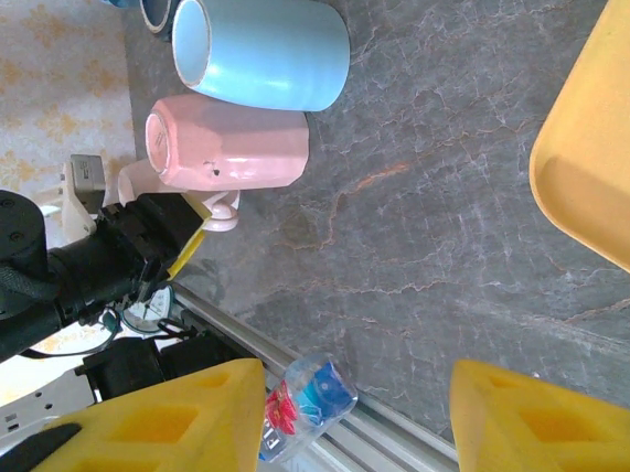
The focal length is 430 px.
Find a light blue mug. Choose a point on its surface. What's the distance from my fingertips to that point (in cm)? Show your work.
Where the fingertips would meet: pixel (359, 379), depth ≈ 9.3 cm
Light blue mug: pixel (254, 49), depth ≈ 27.2 cm
Forward = object depth - fingertip depth = 27.2 - 9.3 = 17.9 cm
Right of the fingertips ≈ -6.6 cm
Down from the fingertips ≈ -14.1 cm
Straight-line distance = √(forward² + right² + down²) = √(17.9² + (-6.6)² + (-14.1)²) = 23.7 cm
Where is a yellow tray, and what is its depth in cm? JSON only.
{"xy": [619, 160], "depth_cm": 19.8}
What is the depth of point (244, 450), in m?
0.078
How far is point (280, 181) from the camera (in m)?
0.375
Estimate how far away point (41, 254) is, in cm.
27.5
